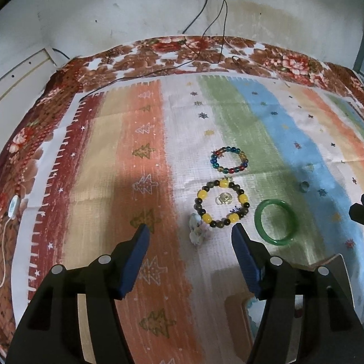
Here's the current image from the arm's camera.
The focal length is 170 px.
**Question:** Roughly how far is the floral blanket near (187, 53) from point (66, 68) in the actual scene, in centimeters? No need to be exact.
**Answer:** ~61 cm

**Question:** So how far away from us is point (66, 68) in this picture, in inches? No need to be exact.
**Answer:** It's 23 in away.

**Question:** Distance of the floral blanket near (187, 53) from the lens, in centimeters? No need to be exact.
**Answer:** Its depth is about 61 cm.

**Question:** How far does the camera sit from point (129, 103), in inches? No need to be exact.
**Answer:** That's 16 in.

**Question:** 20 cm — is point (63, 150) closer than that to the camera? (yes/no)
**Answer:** No.

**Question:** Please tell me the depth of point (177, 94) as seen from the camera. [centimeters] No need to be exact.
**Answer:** Depth: 43 cm.

